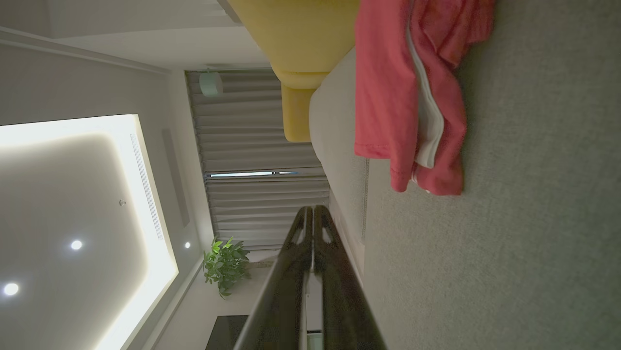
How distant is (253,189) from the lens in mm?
3947

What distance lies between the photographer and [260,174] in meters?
3.86

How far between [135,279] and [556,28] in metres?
3.30

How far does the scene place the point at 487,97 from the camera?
0.14m

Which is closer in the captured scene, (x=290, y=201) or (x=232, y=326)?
(x=232, y=326)

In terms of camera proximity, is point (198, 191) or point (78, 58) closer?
point (78, 58)

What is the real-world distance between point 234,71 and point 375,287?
12.194 ft

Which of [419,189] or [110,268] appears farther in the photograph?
[110,268]

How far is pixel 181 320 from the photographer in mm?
2935

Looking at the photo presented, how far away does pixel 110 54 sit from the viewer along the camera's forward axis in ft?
6.97

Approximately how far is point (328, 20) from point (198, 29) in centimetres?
148.1

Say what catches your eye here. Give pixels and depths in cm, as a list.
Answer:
- garment [402, 92]: 16.0 cm

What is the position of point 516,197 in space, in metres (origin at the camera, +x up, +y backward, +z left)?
(-0.002, -0.125, -0.110)

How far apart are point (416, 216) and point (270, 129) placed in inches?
142.58

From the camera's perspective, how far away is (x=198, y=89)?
3.38 m

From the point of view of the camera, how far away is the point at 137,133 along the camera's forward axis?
102.55 inches

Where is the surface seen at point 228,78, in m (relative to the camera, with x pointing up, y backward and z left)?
(1.641, -3.367, 1.173)

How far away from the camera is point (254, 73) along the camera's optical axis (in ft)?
11.04
